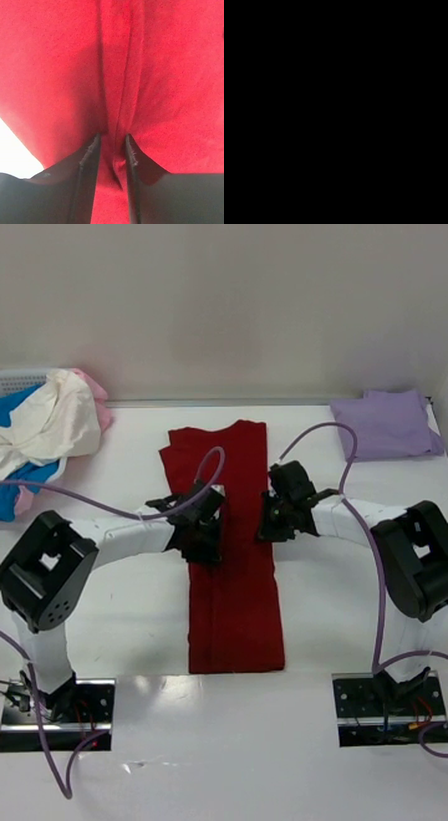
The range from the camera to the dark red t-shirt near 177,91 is 14 cm.
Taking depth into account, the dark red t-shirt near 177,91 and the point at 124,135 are 5 cm apart.
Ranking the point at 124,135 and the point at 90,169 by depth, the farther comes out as the point at 124,135.
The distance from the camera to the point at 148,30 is 12 cm.
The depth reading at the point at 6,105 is 13 cm.
